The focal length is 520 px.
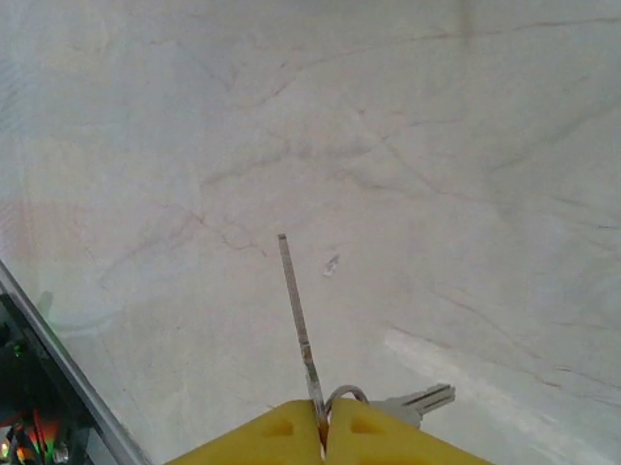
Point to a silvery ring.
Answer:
(347, 389)

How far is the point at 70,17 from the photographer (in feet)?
1.246

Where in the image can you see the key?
[299,313]

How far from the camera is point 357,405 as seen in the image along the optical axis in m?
0.087

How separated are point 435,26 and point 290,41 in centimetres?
7.0

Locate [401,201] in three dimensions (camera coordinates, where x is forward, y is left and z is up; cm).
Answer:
(17.9, -3.2, 1.1)

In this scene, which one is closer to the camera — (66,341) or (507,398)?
(507,398)

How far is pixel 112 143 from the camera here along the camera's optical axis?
33.2 centimetres

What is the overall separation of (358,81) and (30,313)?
0.381 m

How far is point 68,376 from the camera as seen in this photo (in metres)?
0.385

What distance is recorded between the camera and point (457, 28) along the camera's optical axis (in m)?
0.165

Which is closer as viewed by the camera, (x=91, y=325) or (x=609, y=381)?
(x=609, y=381)

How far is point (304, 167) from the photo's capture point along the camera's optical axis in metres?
0.212

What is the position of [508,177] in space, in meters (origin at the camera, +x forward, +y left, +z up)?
(0.153, -0.059, 0.016)

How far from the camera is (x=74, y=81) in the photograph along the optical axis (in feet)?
1.231

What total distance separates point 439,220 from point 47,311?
0.357 metres

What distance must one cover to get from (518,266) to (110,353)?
274 mm

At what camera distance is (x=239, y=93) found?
0.242 meters

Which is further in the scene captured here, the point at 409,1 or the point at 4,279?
the point at 4,279
